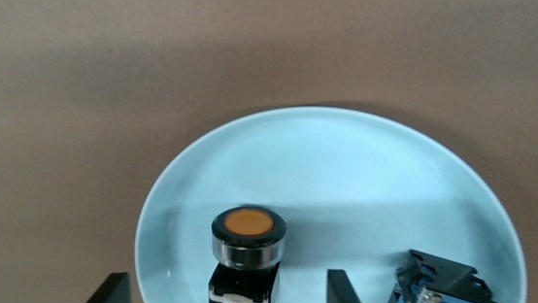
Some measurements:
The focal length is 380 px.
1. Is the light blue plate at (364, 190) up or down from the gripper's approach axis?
up
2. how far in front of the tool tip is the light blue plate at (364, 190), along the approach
1.8 centimeters
